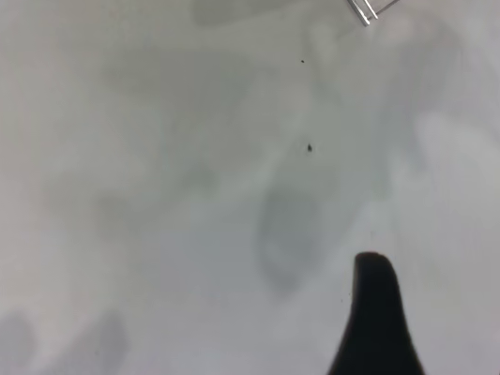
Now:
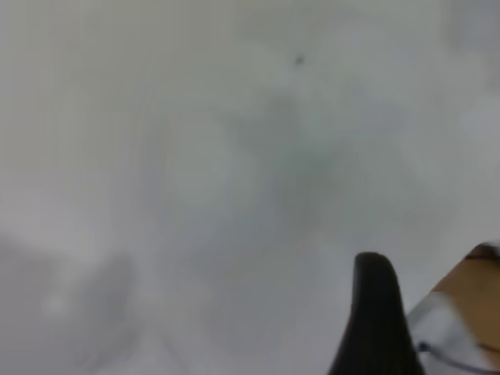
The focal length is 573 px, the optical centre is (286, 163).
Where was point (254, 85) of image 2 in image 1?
[265, 189]
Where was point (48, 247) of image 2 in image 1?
out of view
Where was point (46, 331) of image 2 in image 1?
out of view
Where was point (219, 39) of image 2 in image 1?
[218, 138]
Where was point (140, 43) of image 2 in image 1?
[122, 158]
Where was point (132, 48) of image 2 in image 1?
[113, 166]
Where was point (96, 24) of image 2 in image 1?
[61, 141]
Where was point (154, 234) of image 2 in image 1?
out of view
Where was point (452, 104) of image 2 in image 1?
[465, 174]
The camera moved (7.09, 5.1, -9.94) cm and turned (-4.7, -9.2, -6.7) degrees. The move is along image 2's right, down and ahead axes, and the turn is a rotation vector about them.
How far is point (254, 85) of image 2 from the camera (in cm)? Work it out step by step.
Match in image 1: (265, 189)
Lens distortion: small
Without the rotation = (265, 189) rotated by (4.7, 9.2, 6.7) degrees = (357, 145)
Parallax in x = 357 − 254 = 103 px
Pixels from centre = 357 − 286 = 71 px
Depth = (focal length × move right − pixels from centre × move ahead) / parallax = (573 × 7.09 − 71 × (-9.94)) / 103 = (4062.57 − (-705.74)) / 103 = 4768.31 / 103 = 46.3 cm
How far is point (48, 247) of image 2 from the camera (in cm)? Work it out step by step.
Match in image 1: out of view, so can't triangulate
Depth ≈ 37.2 cm
